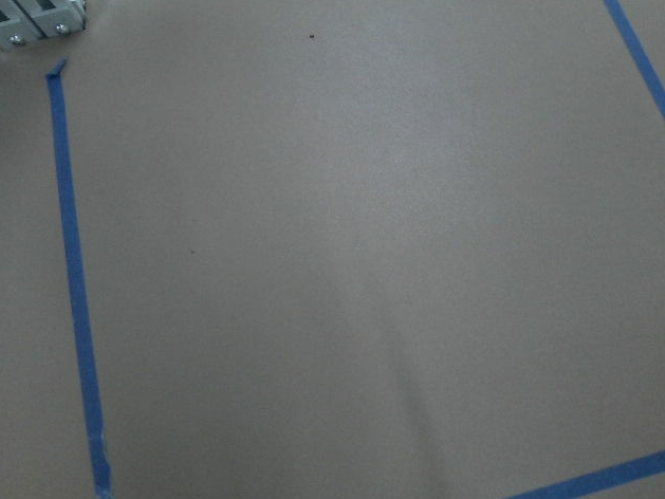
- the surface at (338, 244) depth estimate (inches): 12.1
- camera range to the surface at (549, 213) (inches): 12.1
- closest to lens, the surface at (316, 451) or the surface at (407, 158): surface at (316, 451)
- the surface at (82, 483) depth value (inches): 10.8
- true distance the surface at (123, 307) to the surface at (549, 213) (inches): 10.7
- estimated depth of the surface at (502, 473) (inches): 10.5
